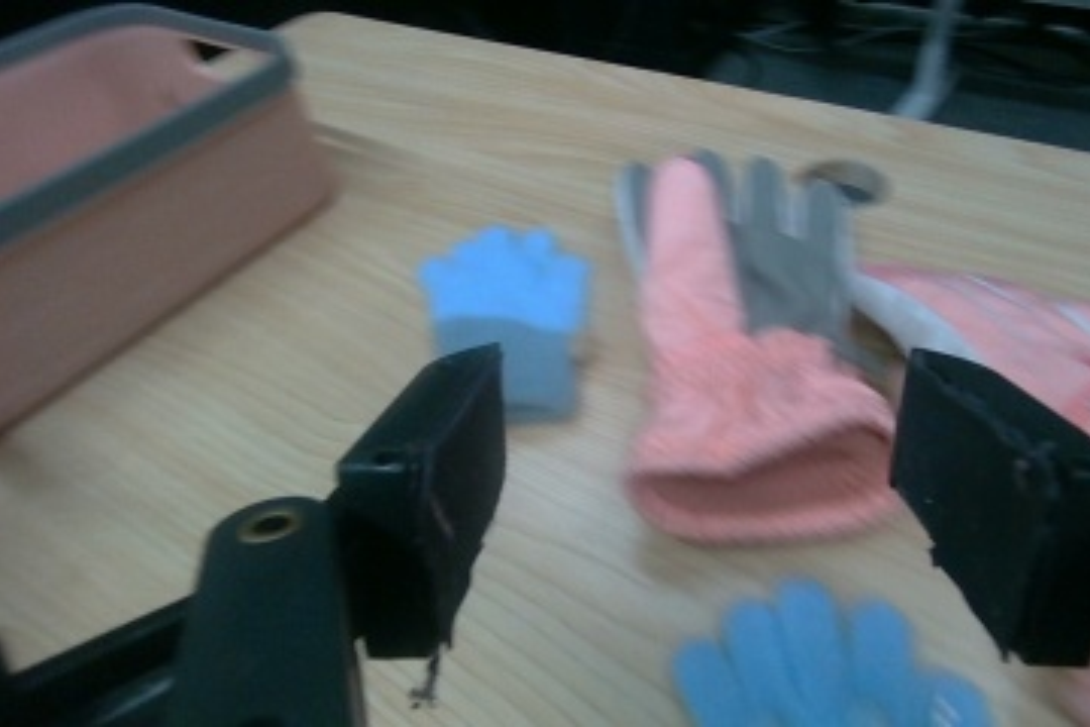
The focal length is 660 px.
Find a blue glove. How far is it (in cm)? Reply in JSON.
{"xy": [504, 286], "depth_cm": 32.9}
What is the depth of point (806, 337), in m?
0.249
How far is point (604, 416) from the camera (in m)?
0.281
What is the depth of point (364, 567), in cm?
6.9
